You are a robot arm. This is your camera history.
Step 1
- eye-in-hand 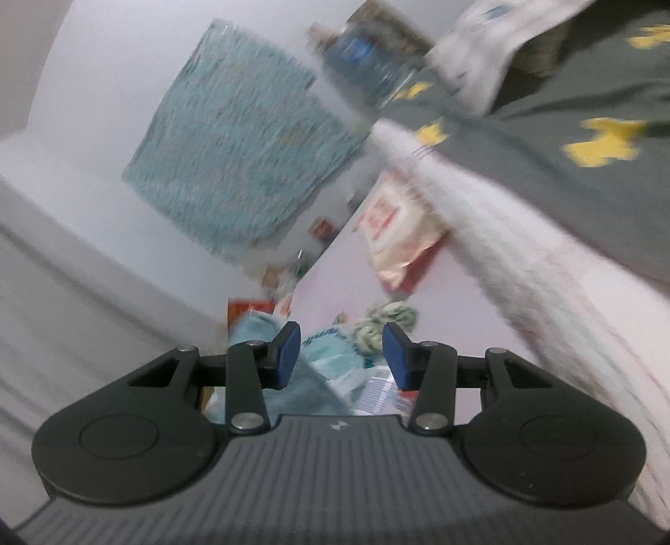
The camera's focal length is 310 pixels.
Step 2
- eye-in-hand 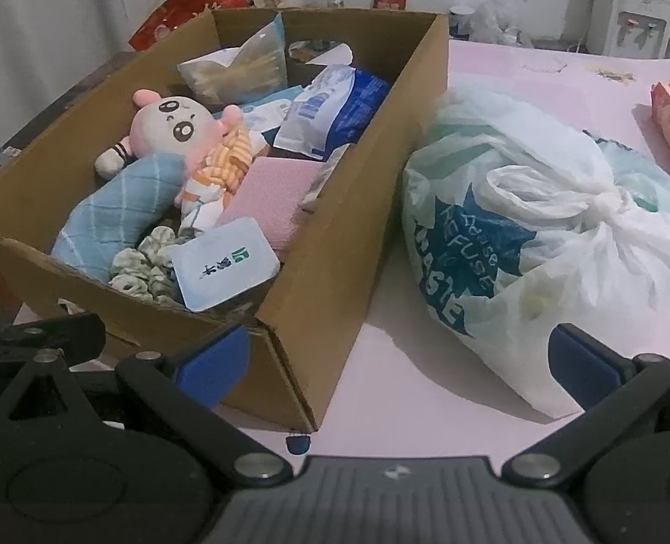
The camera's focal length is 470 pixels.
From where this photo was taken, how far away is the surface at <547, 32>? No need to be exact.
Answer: roughly 1536 mm
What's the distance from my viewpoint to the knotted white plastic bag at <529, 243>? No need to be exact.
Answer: roughly 247 mm
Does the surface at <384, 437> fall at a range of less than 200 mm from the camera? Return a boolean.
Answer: false
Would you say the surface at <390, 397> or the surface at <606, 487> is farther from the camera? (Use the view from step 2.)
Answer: the surface at <390, 397>
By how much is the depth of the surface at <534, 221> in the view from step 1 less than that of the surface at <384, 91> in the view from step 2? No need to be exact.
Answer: 241 mm
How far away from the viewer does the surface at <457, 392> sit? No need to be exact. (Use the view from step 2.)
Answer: roughly 283 mm
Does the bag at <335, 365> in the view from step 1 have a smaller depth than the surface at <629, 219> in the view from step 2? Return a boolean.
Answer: false
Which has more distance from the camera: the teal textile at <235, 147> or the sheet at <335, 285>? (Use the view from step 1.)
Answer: the teal textile
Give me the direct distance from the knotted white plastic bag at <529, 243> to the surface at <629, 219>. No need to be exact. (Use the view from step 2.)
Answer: roughly 76 mm
